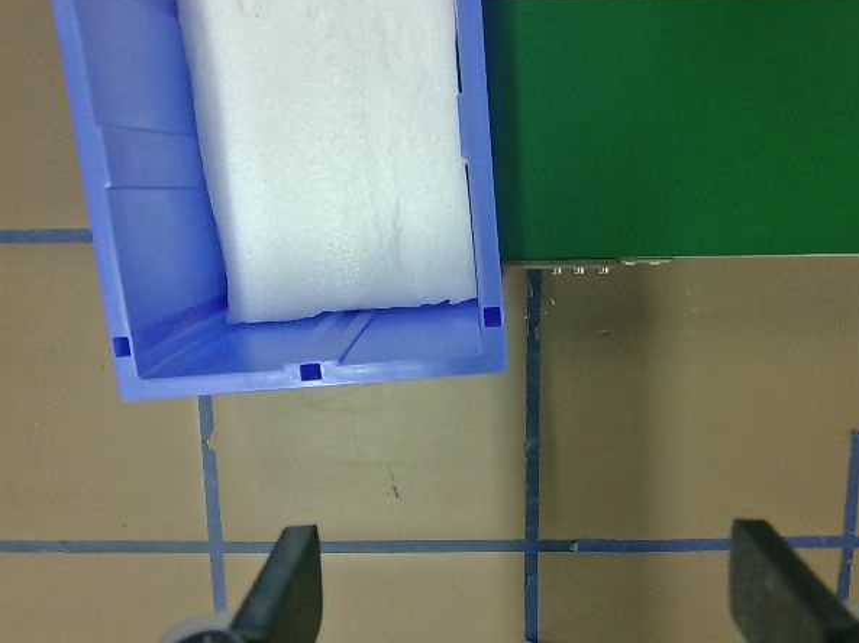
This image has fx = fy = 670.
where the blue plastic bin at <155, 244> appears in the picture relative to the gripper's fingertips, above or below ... Above
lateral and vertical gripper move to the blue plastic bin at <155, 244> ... Left by 18.4 centimetres; up by 6.3 centimetres
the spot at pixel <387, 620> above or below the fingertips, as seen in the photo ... Below
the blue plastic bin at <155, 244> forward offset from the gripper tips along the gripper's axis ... 21.4 centimetres
